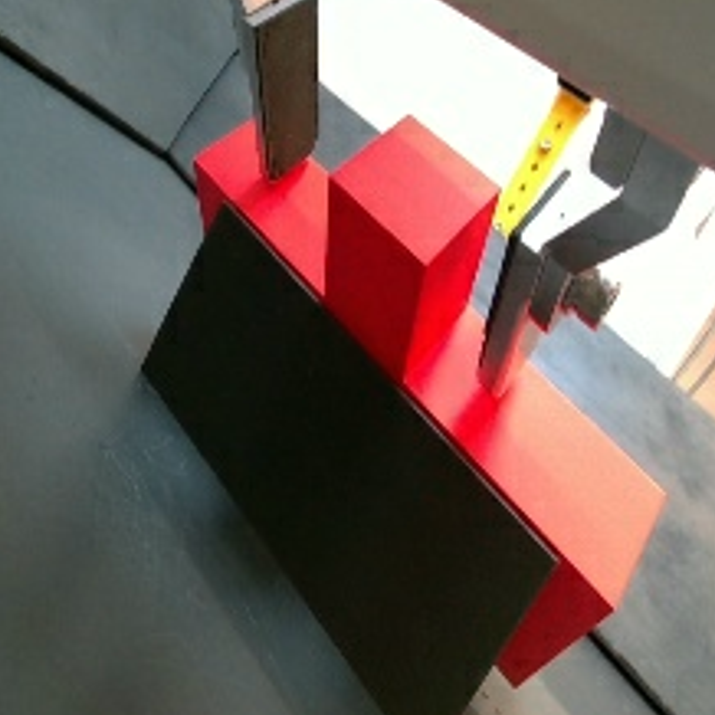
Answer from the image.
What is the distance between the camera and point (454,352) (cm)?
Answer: 14.2 centimetres
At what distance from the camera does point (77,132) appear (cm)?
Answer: 32.5 centimetres
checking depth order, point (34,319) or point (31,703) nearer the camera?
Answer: point (31,703)
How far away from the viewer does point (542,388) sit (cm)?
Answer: 14.7 centimetres
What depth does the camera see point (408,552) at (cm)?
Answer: 12.7 centimetres
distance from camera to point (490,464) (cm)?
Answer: 12.7 centimetres
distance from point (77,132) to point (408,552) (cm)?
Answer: 31.2 centimetres
